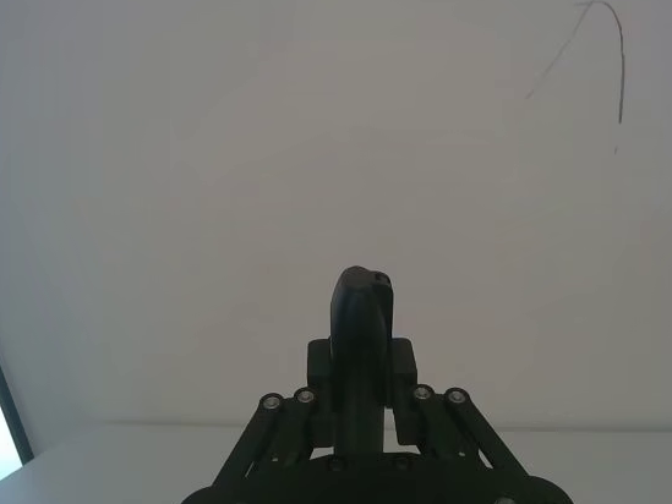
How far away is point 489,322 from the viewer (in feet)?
1.59

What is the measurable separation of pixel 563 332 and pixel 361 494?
41.9cm

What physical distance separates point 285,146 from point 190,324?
0.27 m

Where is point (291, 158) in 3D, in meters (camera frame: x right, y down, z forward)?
(-0.046, -0.098, 0.506)

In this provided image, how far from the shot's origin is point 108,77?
55.0 cm

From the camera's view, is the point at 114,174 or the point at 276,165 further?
the point at 114,174

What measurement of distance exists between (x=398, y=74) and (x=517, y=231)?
184 millimetres

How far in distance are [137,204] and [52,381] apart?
36.2cm

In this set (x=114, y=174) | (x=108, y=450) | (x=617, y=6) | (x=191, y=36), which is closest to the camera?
(x=617, y=6)

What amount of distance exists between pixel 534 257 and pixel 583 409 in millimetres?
165

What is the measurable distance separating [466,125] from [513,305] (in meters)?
0.18

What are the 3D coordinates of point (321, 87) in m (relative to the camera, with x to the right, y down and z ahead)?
(-0.014, -0.162, 0.474)

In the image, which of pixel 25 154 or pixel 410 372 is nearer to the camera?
pixel 410 372

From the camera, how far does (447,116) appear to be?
443 millimetres

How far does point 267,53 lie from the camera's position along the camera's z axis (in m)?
0.48

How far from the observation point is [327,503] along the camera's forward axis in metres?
0.10

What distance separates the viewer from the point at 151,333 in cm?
65.1

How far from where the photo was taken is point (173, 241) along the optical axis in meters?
0.59

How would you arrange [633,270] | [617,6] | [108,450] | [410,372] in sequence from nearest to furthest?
[410,372] < [617,6] < [633,270] < [108,450]

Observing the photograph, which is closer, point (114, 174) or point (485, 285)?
point (485, 285)

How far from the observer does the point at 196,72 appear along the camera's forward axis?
1.682ft

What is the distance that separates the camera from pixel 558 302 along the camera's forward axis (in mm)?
456

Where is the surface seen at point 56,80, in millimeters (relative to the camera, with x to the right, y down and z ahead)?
(-333, -206, 574)
